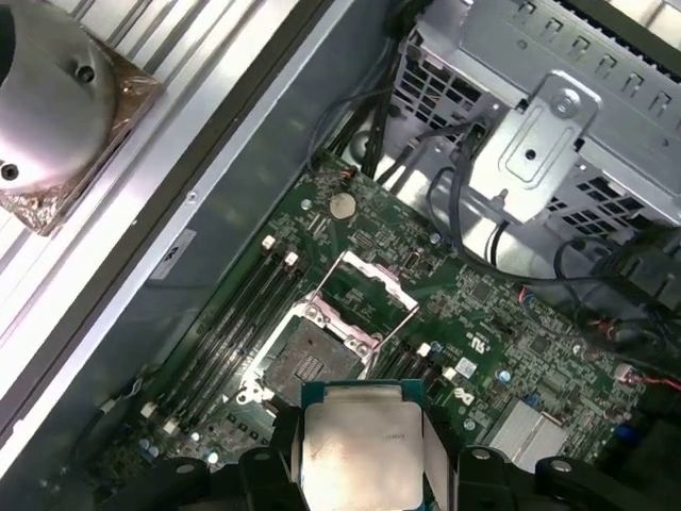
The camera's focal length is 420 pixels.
For the surface at (549, 193) versus the cpu cover seen at (391, 283), closer to the camera is the surface at (549, 193).
For the surface at (350, 300) versus the surface at (392, 413), closer to the camera is the surface at (392, 413).
For the surface at (616, 58) versus the surface at (317, 465), closer to the camera is the surface at (317, 465).
For the surface at (488, 439) versus the surface at (529, 157), closer to the camera is the surface at (529, 157).
The direct distance between the surface at (392, 413) and the cpu cover seen at (391, 283) works out to 170 mm.
